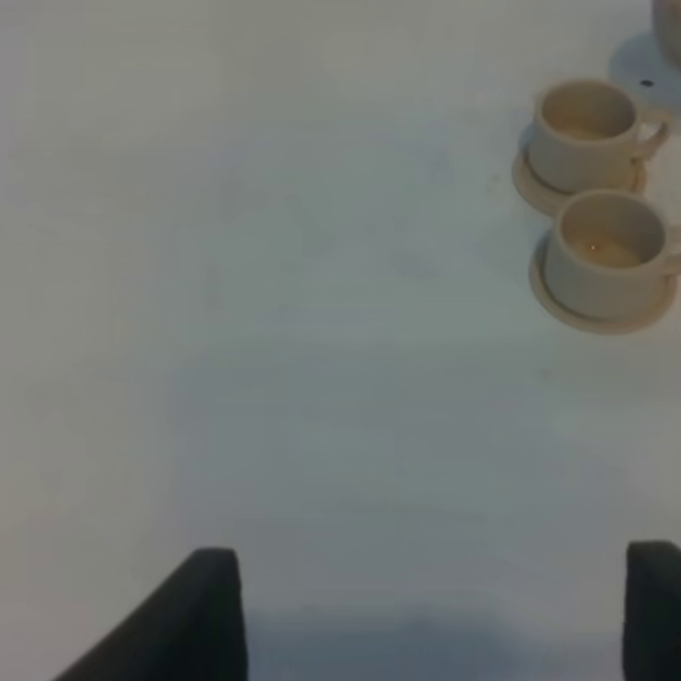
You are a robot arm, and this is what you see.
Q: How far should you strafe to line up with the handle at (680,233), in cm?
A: The left-right offset of the handle at (680,233) with respect to the end effector is 12.7 centimeters right.
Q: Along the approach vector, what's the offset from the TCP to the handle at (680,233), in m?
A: Measured along the approach axis, the fingertips are short of the handle at (680,233) by 0.293 meters.
